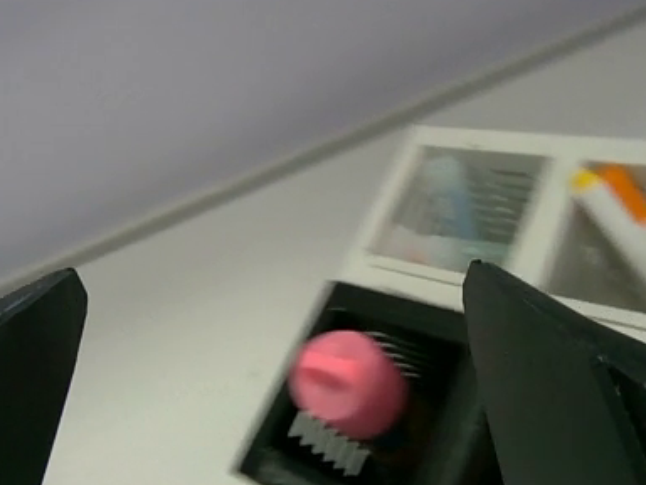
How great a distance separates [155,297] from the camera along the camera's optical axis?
591 millimetres

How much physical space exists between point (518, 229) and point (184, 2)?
13.20 inches

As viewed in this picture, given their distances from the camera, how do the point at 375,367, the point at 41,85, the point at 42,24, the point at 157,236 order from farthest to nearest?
the point at 157,236, the point at 41,85, the point at 42,24, the point at 375,367

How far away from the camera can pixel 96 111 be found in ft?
1.96

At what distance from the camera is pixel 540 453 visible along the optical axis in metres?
0.11

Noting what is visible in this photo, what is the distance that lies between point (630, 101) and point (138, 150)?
16.91 inches

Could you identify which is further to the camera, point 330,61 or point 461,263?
point 330,61

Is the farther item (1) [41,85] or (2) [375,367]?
(1) [41,85]

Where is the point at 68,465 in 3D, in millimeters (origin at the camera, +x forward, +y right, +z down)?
(523, -200, 174)

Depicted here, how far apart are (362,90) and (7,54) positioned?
0.31m

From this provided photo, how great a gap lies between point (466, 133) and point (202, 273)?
0.30m

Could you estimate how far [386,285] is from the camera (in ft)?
1.07

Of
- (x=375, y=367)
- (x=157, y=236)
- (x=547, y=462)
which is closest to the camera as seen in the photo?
(x=547, y=462)

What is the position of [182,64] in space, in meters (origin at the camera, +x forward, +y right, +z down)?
(0.566, -0.122, -0.155)

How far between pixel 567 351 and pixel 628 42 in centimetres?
49.9

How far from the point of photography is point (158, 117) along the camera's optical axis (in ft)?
1.99

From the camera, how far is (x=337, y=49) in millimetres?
565

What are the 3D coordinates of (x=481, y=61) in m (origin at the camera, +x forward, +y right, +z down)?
(0.580, 0.140, -0.159)

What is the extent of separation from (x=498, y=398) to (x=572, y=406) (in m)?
0.03

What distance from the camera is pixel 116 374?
1.831 feet

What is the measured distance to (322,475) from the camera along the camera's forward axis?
29.5 centimetres

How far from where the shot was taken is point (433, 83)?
1.943 ft

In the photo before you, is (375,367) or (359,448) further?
(359,448)
